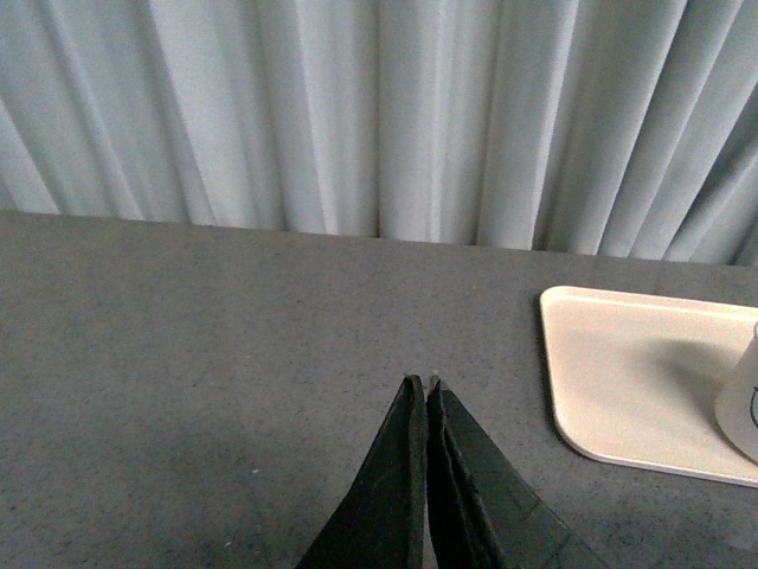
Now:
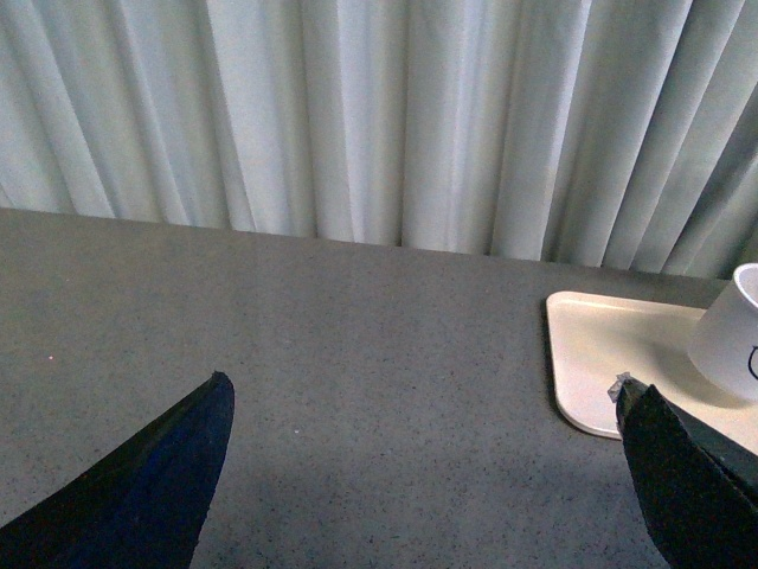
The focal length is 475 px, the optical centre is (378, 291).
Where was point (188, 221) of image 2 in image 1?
[142, 215]
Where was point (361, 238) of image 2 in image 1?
[334, 229]
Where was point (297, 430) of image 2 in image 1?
[256, 470]
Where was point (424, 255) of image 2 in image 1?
[404, 247]
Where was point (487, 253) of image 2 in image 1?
[473, 242]
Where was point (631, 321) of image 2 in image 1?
[634, 319]
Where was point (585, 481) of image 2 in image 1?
[593, 522]
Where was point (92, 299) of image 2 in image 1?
[26, 312]
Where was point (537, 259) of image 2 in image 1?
[527, 247]
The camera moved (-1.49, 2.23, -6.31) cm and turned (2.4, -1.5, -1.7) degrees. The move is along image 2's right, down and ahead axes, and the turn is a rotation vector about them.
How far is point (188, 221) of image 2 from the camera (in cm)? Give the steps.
Match in image 1: (142, 215)
Lens distortion: small
Without the rotation = (142, 215) rotated by (-2.4, 1.5, 1.7) degrees = (161, 229)
Disparity in x = 161 - 188 = -27 px
Pixels from centre = 161 - 378 = -217 px
Depth = (focal length × move right - pixels from centre × move ahead) / disparity = (475 × (-1.49) - (-217) × (-6.31)) / (-27) = (-707.75 - 1369.27) / (-27) = -2077.02 / (-27) = 76.9 cm
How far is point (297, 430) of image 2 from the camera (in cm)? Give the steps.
Match in image 1: (256, 470)
Lens distortion: small
Without the rotation = (256, 470) rotated by (-2.4, 1.5, 1.7) degrees = (262, 488)
Disparity in y = 488 - 430 = 58 px
Pixels from centre = 488 - 291 = 197 px
Depth = (focal length × move down - pixels from centre × move ahead) / disparity = (475 × 2.23 - 197 × (-6.31)) / 58 = (1059.25 - (-1243.07)) / 58 = 2302.32 / 58 = 39.7 cm
